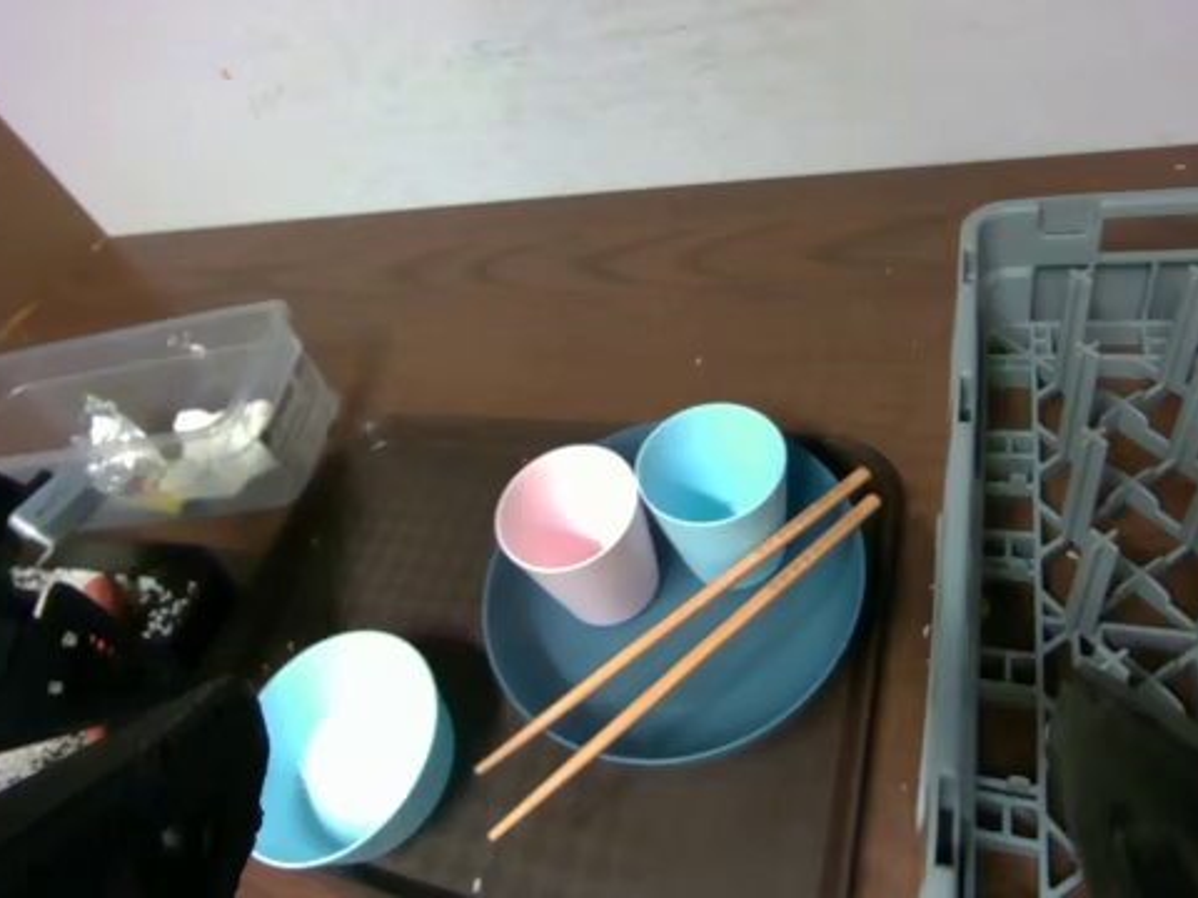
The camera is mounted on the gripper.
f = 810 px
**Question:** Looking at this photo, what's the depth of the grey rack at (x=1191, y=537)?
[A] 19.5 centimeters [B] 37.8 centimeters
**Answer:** B

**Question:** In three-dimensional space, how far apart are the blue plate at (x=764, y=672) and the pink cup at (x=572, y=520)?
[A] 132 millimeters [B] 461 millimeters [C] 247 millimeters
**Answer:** A

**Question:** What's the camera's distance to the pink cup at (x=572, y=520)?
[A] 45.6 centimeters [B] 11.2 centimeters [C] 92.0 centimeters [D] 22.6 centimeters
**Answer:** A

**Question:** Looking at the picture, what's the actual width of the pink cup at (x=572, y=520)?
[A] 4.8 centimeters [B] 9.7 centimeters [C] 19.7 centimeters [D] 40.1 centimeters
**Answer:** B

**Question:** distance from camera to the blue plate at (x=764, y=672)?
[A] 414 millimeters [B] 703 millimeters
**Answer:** A

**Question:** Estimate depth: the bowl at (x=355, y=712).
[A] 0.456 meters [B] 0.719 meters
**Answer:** A

